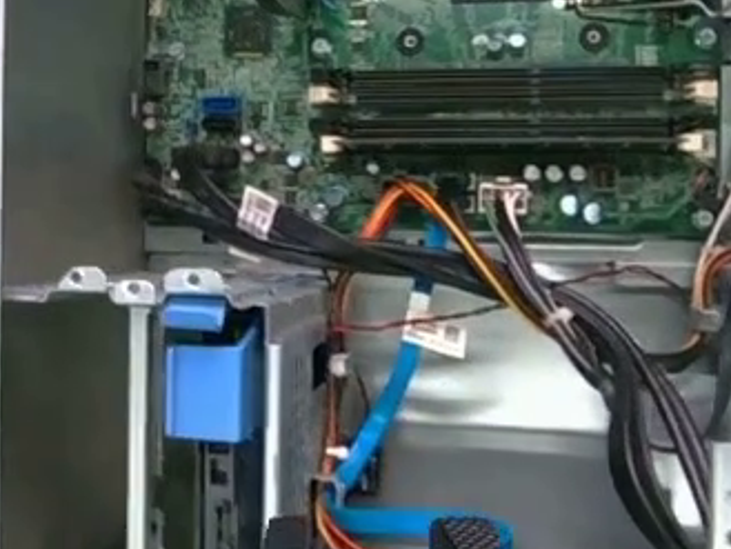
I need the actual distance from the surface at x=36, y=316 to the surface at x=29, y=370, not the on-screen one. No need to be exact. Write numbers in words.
Two centimetres.

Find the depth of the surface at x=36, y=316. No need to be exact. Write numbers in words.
Thirty-one centimetres.

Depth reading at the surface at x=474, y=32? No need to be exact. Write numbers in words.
Thirty-seven centimetres.

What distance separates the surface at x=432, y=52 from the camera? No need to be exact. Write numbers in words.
Thirty-seven centimetres.

